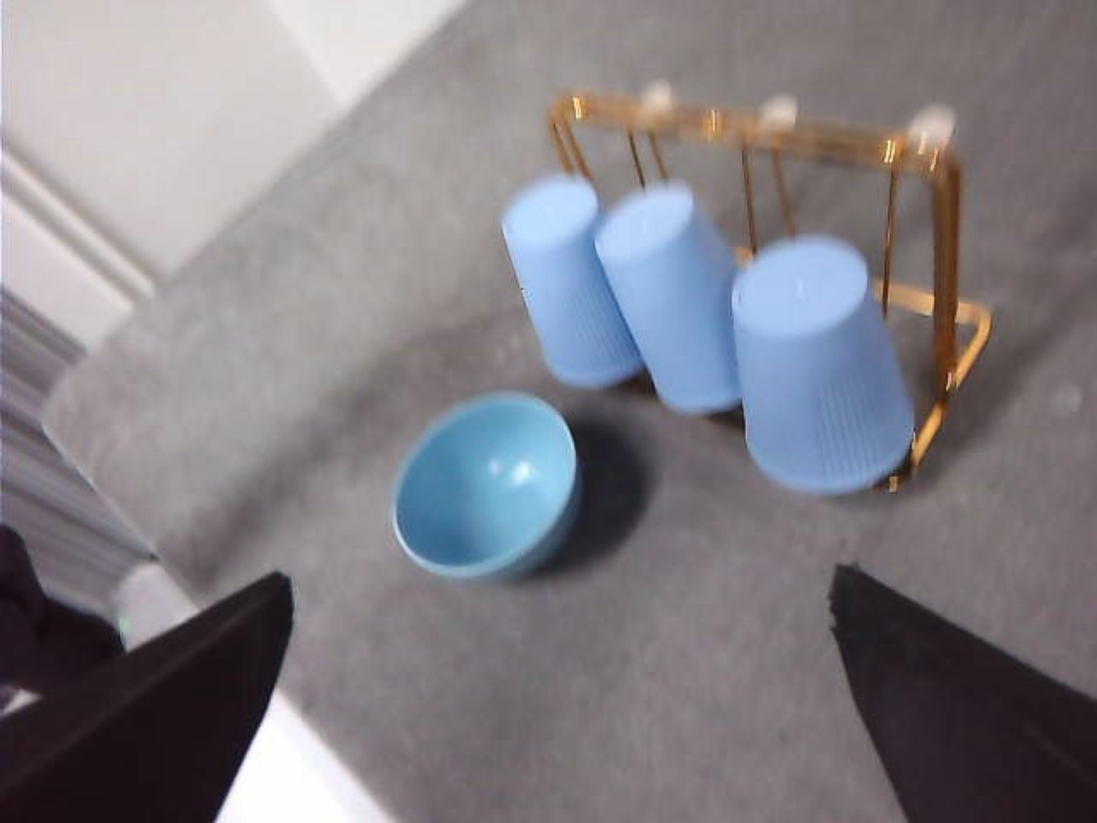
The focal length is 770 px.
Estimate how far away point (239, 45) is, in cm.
148.0
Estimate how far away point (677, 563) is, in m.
0.44
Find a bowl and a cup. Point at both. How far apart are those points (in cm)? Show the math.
Bowl: pixel (485, 501), depth ~ 51.1 cm
Cup: pixel (551, 222), depth ~ 42.3 cm
Offset in the image plane ~ 17.0 cm
Depth offset = 51.1 - 42.3 = 8.8 cm
Distance = sqrt(offset in the image plane**2 + depth offset**2) = sqrt(17.0**2 + 8.8**2) = 19.1 cm
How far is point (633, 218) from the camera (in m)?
0.40
